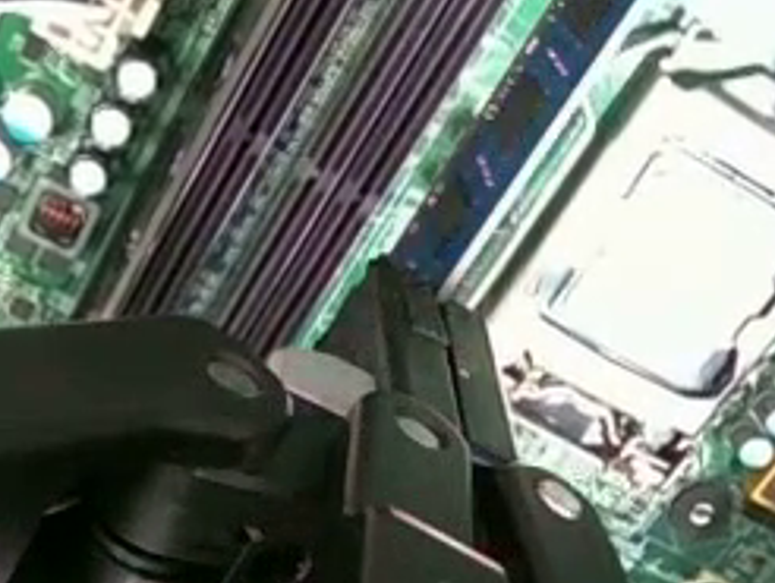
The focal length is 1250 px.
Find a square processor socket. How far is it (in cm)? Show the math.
Location: (700, 228)
Opposite edges: (588, 392), (772, 124)
Apparent size = √((772 − 588)² + (392 − 124)²) = 325 px
Actual size ≈ 5.4 cm
Depth = focal length × actual size / apparent size = 1250 × 5.4 / 325 = 20.8 cm
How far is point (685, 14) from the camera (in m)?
0.197
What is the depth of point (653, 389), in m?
0.224
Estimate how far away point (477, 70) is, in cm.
20.0
